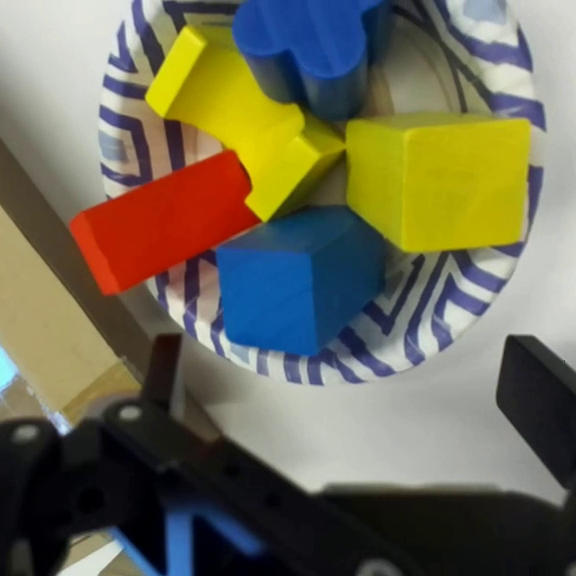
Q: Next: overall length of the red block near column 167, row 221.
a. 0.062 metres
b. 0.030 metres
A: a.
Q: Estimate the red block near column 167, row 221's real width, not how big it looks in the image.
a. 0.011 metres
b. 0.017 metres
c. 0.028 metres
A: c.
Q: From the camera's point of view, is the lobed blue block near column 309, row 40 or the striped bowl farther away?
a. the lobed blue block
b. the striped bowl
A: b.
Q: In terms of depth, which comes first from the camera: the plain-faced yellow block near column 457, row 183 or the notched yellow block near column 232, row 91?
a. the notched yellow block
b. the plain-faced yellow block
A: b.
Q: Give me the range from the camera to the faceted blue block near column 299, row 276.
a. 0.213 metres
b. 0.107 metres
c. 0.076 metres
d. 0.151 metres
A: d.
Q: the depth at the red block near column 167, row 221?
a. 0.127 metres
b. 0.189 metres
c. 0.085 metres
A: b.
